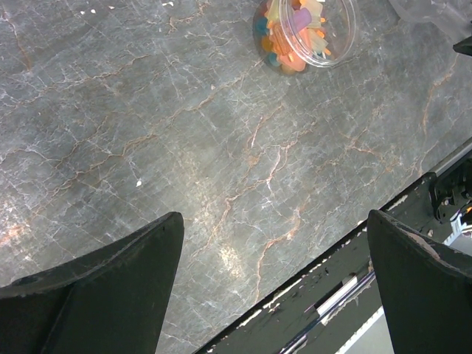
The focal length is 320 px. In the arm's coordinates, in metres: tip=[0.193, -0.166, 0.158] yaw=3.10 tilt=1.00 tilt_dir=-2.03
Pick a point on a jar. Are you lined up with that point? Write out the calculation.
Jar: pixel (304, 29)
Going straight down, the gripper lands at: (182, 199)
Offset right in the picture ~ 0.101 m
Offset up in the picture ~ 0.154 m
Picture right, in the arm's axes = (cos(yaw), sin(yaw)) = (cos(3.10), sin(3.10)) = (-0.999, 0.042)
Picture up, in the arm's axes = (-sin(yaw), cos(yaw)) = (-0.042, -0.999)
Move = offset right * picture right + offset up * picture up = 0.101 * (-0.999, 0.042) + 0.154 * (-0.042, -0.999) = (-0.107, -0.150) m
Goal = tip + move = (0.193, -0.166) + (-0.107, -0.150) = (0.086, -0.316) m
Length of the move = sqrt((-0.107)**2 + (-0.150)**2) = 0.184 m
Lined up (within 0.02 m)? 0.184 >= 0.02, so no
